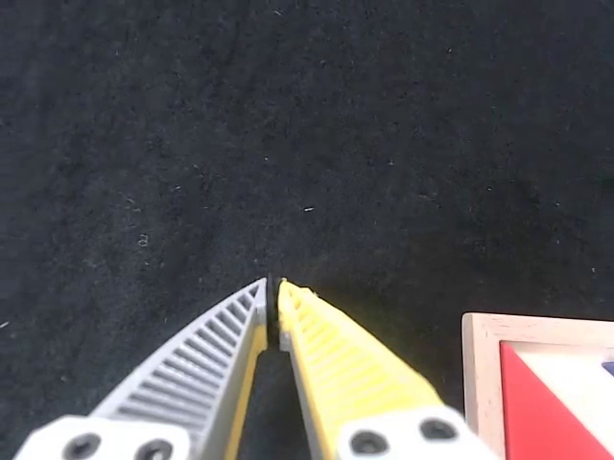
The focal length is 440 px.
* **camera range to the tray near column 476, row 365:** 0.160 m
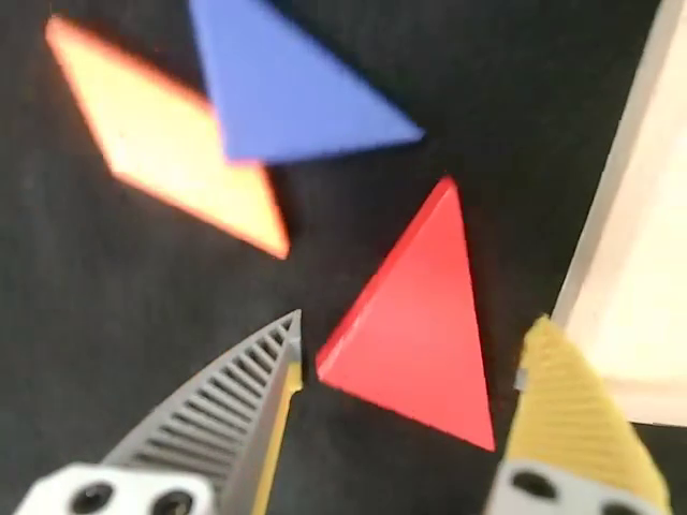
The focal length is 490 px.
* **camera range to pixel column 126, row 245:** 0.140 m
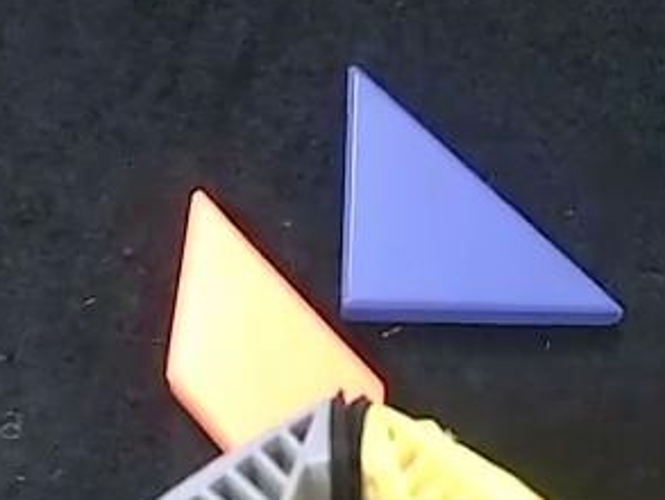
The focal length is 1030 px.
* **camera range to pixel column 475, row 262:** 0.183 m
